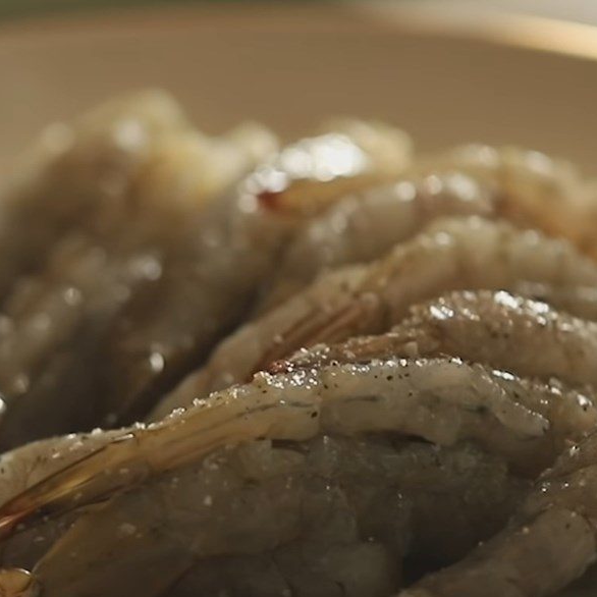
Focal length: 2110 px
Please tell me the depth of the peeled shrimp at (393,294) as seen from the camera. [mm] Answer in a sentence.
The camera is 330 mm from the peeled shrimp at (393,294).
